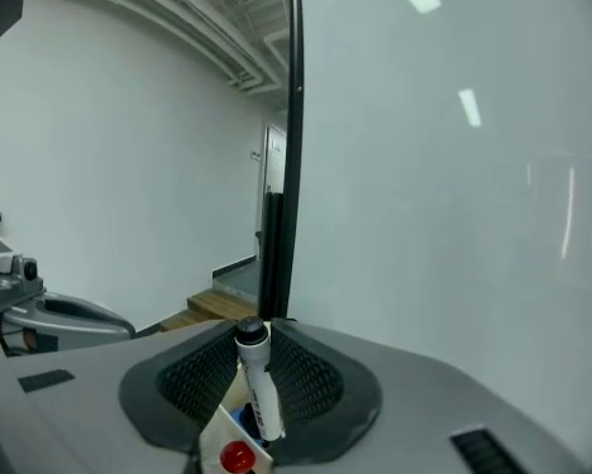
Is a white marker in the frame? Answer yes or no. -> yes
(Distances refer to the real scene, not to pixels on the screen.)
Q: distance between the point at <223, 171> and the point at <296, 247>? -> 197.0 centimeters
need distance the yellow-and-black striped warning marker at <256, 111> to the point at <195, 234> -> No yellow-and-black striped warning marker in view, so I can't say.
